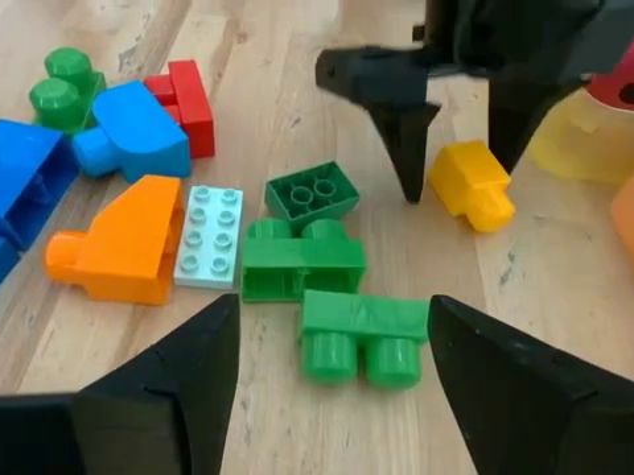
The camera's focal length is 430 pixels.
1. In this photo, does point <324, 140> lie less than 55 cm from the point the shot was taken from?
yes
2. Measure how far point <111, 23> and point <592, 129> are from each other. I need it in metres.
approx 0.38 m
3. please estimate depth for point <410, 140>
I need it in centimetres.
Around 25 cm.
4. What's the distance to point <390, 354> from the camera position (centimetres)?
Maybe 20 cm.
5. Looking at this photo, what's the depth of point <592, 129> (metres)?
0.29 m from the camera.
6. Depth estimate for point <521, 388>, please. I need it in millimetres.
Close to 72 mm.
